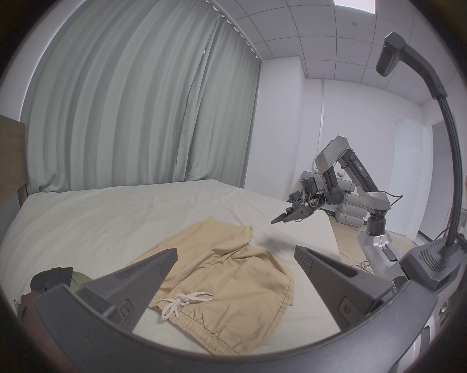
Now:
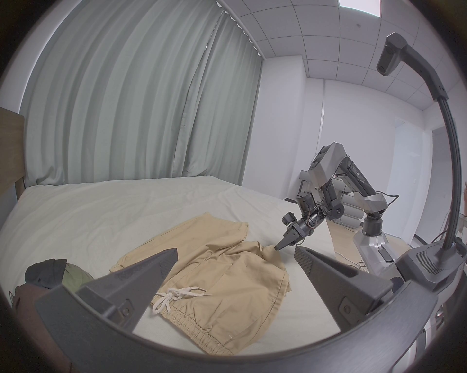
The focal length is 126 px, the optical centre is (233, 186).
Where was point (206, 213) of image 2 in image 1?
[210, 217]
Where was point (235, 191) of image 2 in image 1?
[237, 194]
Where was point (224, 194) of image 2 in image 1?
[227, 198]
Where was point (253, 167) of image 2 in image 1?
[254, 169]
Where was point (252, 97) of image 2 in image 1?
[251, 100]
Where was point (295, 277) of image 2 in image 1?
[300, 279]
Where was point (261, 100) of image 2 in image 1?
[260, 102]
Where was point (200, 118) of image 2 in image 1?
[201, 122]
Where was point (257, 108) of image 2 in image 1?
[257, 111]
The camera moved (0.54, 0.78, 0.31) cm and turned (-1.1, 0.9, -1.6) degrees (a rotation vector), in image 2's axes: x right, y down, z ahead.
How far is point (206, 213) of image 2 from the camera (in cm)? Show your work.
Same point in image 1: (210, 217)
Lens distortion: small
Corrected for the turn = (210, 217) rotated by (1.1, -0.9, 1.6) degrees = (207, 214)
Shift in x = 207 - 206 = 1 px, too small to triangulate
Depth by eye: about 63.0 cm
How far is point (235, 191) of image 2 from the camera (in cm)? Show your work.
Same point in image 1: (237, 194)
Lens distortion: small
Corrected for the turn = (237, 194) rotated by (1.1, -0.9, 1.6) degrees = (235, 192)
Shift in y = 192 - 191 = 1 px, too small to triangulate
Depth by eye: about 120.6 cm
